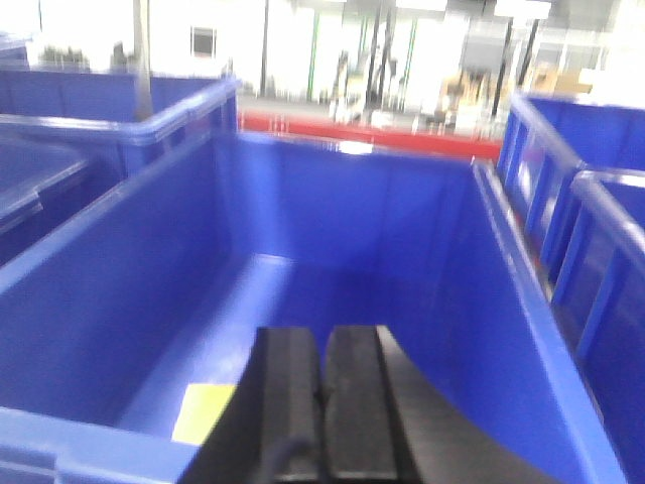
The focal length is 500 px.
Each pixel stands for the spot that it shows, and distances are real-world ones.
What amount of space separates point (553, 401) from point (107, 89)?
85.8cm

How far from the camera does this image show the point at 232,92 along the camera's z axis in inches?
30.04

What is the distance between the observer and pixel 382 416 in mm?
84

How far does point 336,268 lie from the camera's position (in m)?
0.670

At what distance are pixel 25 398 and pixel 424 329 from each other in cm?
39.3

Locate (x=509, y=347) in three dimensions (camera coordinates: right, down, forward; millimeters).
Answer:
(133, 86, 355)

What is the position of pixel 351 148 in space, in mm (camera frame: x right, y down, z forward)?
(37, -96, 620)

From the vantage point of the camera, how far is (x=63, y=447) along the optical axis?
208 mm

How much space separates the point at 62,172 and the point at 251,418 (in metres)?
0.490

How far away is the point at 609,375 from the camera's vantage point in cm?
48.0

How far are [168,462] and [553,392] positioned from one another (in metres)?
0.197

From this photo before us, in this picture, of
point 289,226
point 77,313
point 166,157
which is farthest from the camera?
point 289,226

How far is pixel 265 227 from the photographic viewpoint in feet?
2.181

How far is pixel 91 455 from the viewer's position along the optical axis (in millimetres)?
206

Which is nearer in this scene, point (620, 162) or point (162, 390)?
point (162, 390)

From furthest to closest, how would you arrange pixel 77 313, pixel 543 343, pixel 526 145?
pixel 526 145
pixel 77 313
pixel 543 343

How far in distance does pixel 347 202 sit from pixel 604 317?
307mm

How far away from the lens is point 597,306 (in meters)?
0.504

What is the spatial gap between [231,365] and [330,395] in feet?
1.408

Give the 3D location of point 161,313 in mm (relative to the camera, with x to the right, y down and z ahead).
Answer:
(-169, 93, 530)

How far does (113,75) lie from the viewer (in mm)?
880

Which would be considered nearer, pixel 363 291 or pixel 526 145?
pixel 363 291

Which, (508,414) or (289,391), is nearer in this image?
(289,391)
